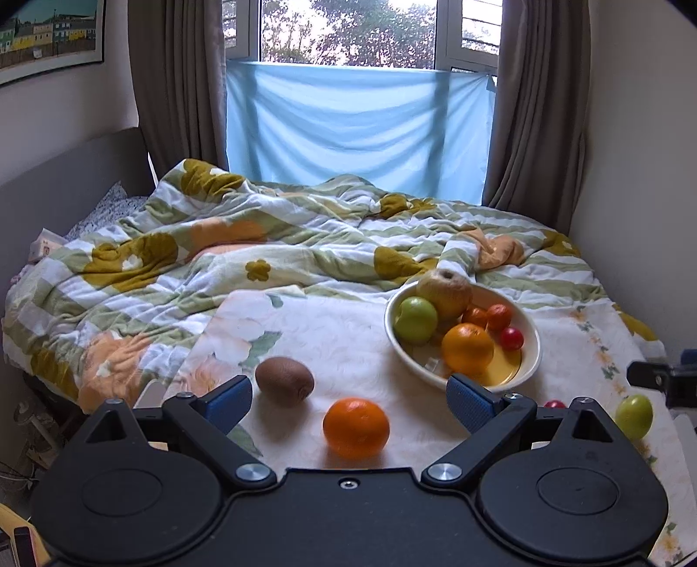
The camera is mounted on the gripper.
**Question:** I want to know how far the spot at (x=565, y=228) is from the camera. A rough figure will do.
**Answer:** The depth is 1.25 metres.

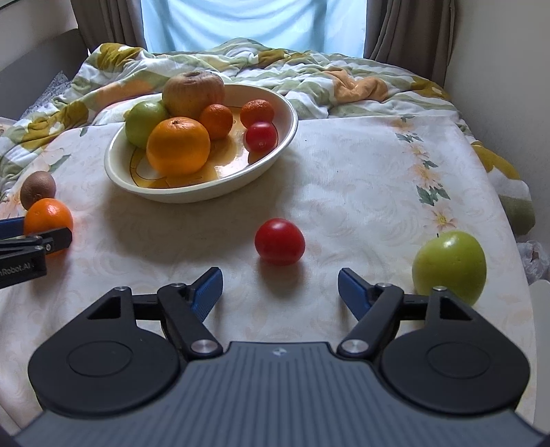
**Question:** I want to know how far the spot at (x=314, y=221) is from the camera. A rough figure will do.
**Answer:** The depth is 0.20 metres.

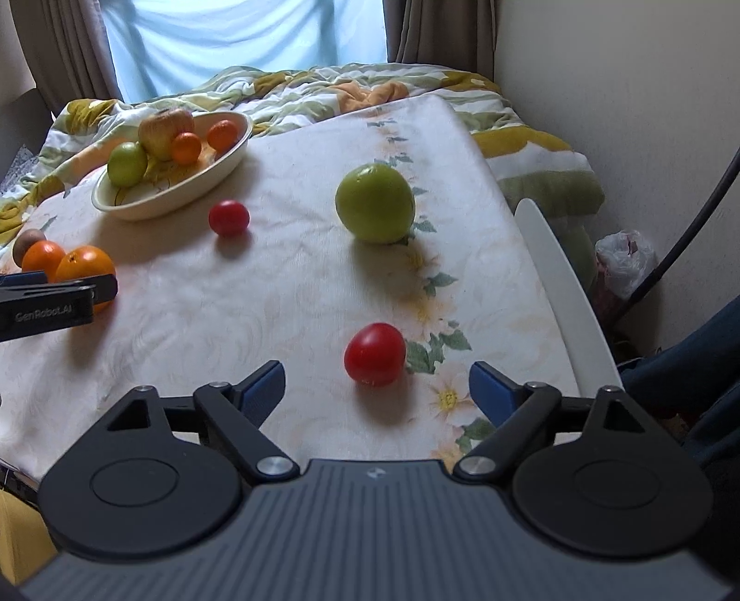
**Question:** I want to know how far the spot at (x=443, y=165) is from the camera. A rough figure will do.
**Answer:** The depth is 0.30 metres.

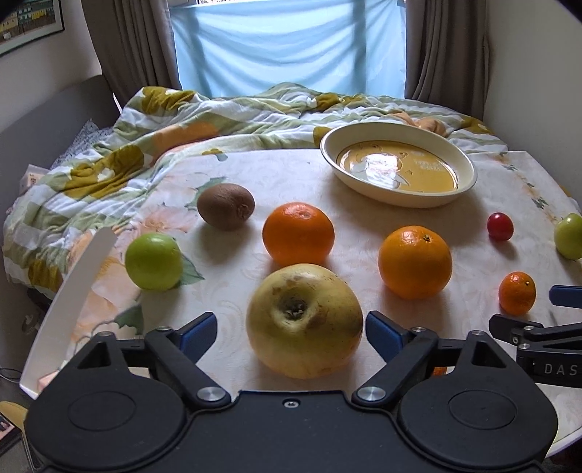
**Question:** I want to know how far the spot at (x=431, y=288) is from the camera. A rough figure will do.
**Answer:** The depth is 0.18 metres.

